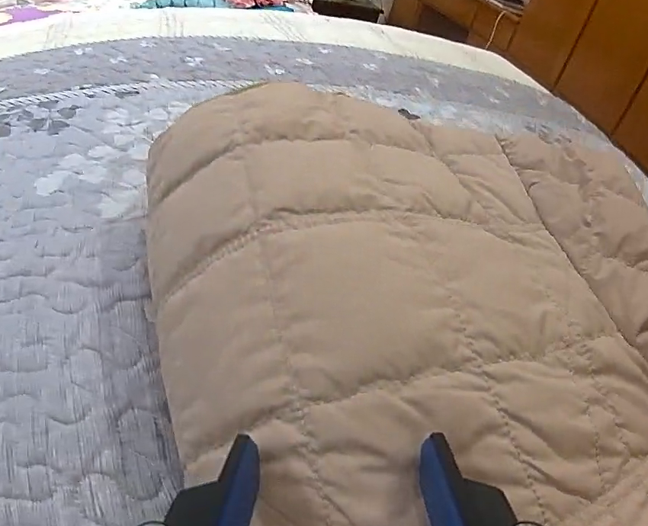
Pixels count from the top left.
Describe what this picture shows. A folded beige quilted item lies on a grey patterned bedspread, with two gripper fingers at the bottom edge and brown wooden furniture in the background.
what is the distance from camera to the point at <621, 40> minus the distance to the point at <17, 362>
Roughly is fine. The point at <621, 40> is farther by 47 in.
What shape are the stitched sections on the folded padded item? The stitched sections are roughly rectangular.
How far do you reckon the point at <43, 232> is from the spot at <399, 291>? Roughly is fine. Looks like 9 in.
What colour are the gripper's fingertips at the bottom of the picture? Dark blue and black
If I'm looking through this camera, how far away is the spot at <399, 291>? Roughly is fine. 6 in or so.
